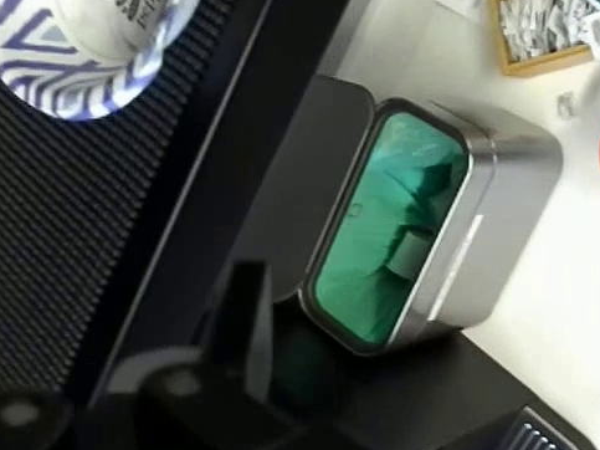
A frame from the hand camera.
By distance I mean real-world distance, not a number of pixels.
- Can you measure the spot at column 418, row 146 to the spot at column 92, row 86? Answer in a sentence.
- Measured in 3D, the distance from the spot at column 418, row 146 to the spot at column 92, row 86 is 54.5 centimeters.
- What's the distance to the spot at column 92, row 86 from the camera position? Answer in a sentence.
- From the lens, the spot at column 92, row 86 is about 35.5 centimeters away.
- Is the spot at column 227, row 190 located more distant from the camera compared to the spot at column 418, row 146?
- No
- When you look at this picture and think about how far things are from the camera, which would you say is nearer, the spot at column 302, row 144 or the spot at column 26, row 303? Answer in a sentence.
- In this photo, of the spot at column 302, row 144 and the spot at column 26, row 303, the one closer to the camera is the spot at column 26, row 303.
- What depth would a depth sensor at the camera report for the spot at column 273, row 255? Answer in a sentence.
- From where the picture was taken, the spot at column 273, row 255 is about 89.1 centimeters away.
